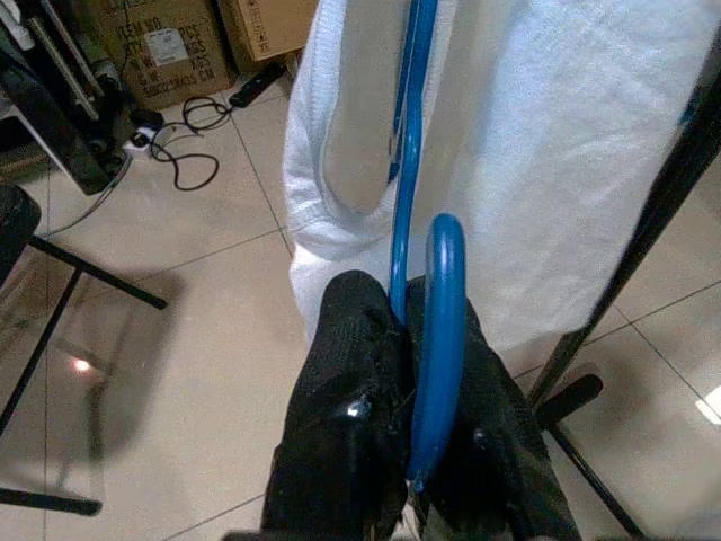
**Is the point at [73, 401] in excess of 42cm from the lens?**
Yes.

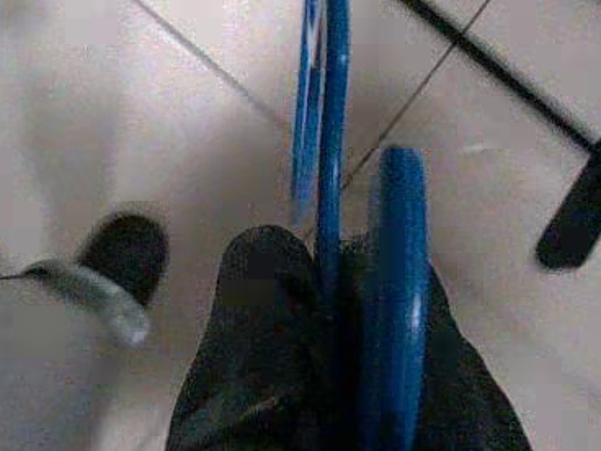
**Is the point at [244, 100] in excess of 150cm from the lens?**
No.

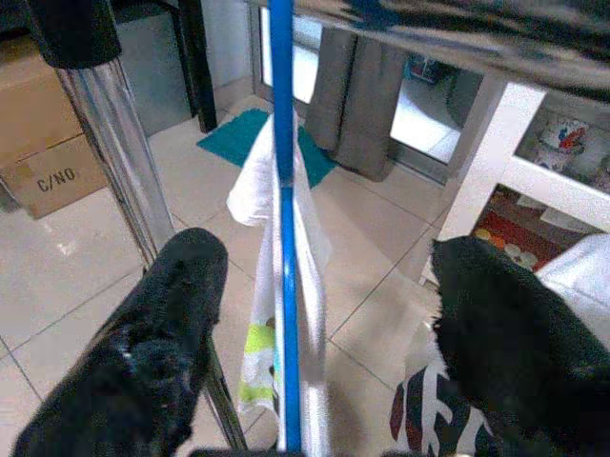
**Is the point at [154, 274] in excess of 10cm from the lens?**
No.

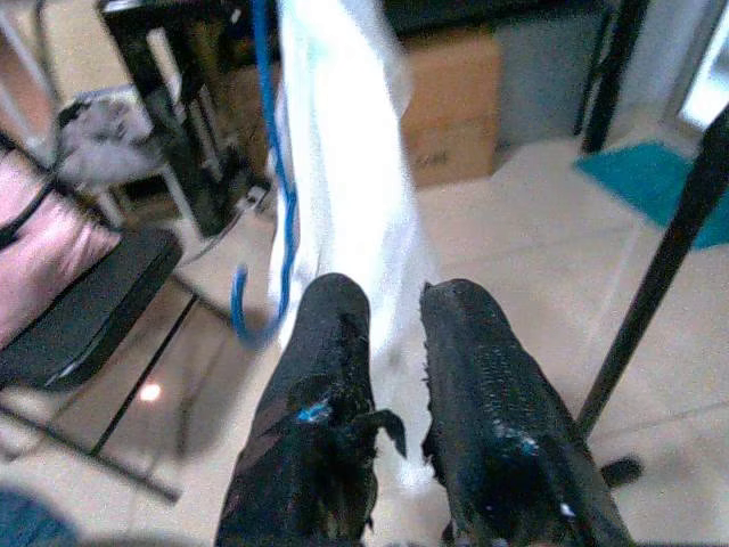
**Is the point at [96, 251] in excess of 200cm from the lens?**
No.

